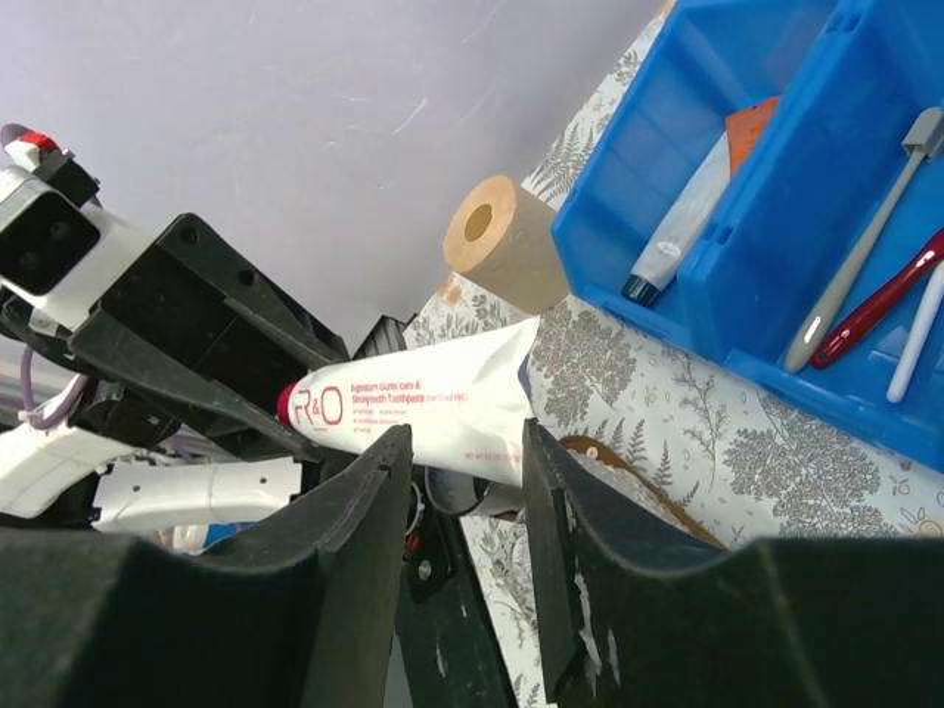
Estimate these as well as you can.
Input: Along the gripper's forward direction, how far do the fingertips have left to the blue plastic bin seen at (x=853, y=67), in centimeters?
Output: 26 cm
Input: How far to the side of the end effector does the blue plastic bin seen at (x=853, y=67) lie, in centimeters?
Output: right: 22 cm
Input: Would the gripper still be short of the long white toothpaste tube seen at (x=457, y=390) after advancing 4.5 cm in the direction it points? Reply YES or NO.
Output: NO
